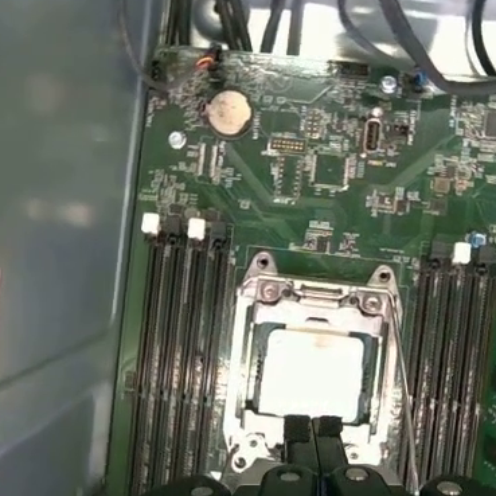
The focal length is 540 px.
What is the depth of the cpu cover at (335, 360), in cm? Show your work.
True size ≈ 7.5 cm
Edge pixels: (231, 359), (396, 362)
Apparent size = √((396 − 231)² + (362 − 359)²) = 165 px
Distance = focal length × true size ÷ apparent size = 540 × 7.5 ÷ 165 = 24.5 cm
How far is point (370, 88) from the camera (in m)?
0.24
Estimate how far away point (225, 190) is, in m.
0.25
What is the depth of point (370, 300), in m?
0.24
